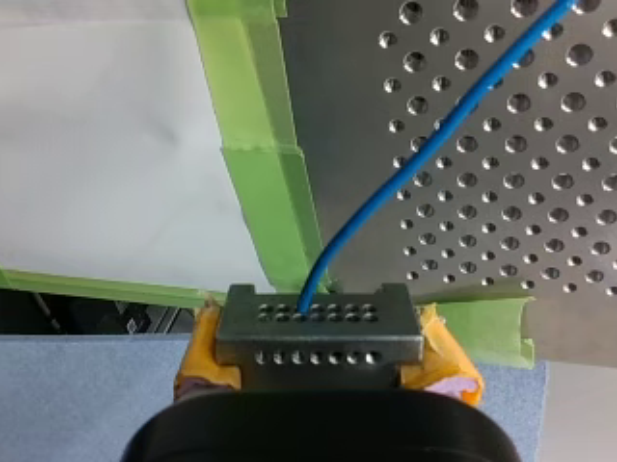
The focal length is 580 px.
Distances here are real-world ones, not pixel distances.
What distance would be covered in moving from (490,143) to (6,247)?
1.189ft

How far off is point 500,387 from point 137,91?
301mm

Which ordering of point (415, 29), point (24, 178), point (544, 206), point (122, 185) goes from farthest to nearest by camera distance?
point (24, 178) → point (122, 185) → point (544, 206) → point (415, 29)

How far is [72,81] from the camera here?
11.86 inches

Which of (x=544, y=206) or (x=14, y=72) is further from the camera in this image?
(x=14, y=72)

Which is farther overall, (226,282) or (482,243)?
(226,282)

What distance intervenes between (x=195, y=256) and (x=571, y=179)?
0.744 ft

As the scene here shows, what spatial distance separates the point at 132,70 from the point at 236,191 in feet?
0.27

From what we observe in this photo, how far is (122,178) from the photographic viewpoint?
341 millimetres

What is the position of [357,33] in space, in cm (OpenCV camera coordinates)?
(2.0, -7.9, 23.6)

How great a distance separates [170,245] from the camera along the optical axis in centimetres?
37.5

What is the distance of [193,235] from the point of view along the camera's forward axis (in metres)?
0.36

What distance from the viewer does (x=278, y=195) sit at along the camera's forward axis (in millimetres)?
313

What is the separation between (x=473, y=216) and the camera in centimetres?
28.8

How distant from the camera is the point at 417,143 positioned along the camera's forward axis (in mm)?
269

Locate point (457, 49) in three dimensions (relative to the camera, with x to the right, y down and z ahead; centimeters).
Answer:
(5.8, -7.1, 22.9)

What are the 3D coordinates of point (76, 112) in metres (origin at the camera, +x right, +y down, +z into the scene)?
(-0.126, -0.064, 0.317)

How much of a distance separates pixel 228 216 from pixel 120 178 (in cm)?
6.8

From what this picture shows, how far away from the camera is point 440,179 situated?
10.86 inches

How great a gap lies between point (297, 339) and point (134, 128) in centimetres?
22.4

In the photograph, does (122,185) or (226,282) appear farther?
(226,282)

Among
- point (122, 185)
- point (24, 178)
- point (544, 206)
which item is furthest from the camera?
point (24, 178)

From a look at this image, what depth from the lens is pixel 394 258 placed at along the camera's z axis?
0.32m
